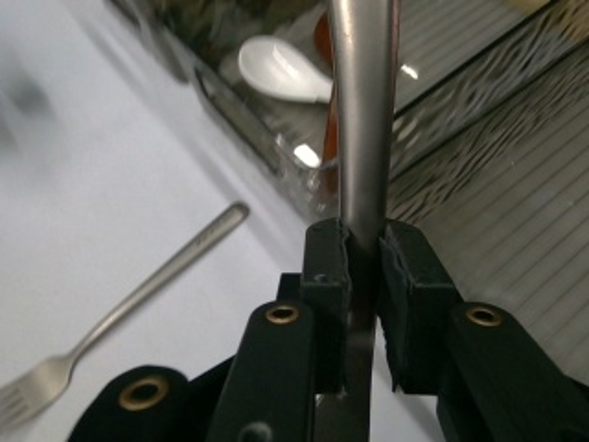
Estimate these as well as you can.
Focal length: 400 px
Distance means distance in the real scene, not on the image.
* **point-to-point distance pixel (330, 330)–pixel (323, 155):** 19.5 centimetres
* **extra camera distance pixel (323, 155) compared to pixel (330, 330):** 18.4 centimetres
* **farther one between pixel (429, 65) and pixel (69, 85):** pixel (69, 85)
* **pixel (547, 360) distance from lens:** 5.5 centimetres
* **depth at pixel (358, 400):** 9.5 centimetres
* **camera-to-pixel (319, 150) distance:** 26.6 centimetres
